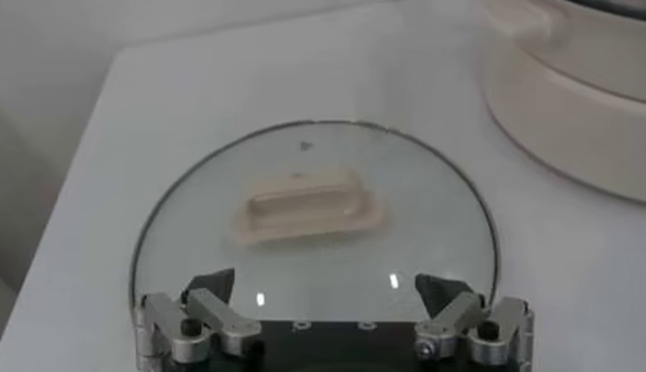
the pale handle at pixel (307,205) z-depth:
329 mm.
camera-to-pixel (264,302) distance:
327 mm.
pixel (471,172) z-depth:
396 mm.
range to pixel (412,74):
503 mm.
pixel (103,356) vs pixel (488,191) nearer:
Pixel (103,356).
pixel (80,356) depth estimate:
315 mm.
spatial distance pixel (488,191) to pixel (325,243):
143 mm.
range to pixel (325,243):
353 mm.
